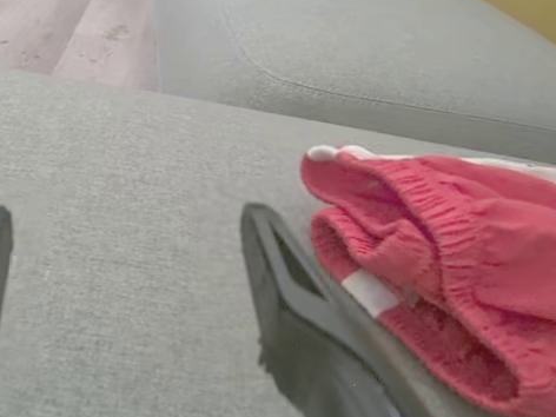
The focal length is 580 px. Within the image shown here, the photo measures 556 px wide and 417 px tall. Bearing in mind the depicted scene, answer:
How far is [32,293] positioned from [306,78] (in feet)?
1.490

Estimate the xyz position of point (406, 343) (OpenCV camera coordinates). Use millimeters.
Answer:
(47, 51, 239)

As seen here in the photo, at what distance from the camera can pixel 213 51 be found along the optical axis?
26.93 inches

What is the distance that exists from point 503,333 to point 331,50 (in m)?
0.472

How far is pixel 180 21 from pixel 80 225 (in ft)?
2.376

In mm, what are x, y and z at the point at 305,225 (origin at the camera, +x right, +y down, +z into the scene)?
(12, 8, 286)

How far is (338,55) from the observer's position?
2.090ft

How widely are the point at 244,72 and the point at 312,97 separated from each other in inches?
3.06

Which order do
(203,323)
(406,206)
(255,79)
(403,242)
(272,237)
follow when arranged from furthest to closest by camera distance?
(255,79) → (406,206) → (403,242) → (203,323) → (272,237)

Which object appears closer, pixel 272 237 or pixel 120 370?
pixel 272 237

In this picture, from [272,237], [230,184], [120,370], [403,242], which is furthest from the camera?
[230,184]

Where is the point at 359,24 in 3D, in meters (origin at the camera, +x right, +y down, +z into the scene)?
(0.094, -0.218, 0.713)

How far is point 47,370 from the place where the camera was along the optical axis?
0.175 meters

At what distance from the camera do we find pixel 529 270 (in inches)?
9.18

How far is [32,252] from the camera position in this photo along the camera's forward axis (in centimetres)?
21.3

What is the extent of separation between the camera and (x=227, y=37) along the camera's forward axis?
0.678 metres

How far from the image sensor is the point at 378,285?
10.03 inches

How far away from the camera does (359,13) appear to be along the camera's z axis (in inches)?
29.66

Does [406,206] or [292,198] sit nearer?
[406,206]

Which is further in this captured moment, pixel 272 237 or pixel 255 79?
pixel 255 79

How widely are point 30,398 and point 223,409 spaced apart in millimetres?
61

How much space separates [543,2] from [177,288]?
1.122 metres

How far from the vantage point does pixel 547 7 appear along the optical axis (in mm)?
1130
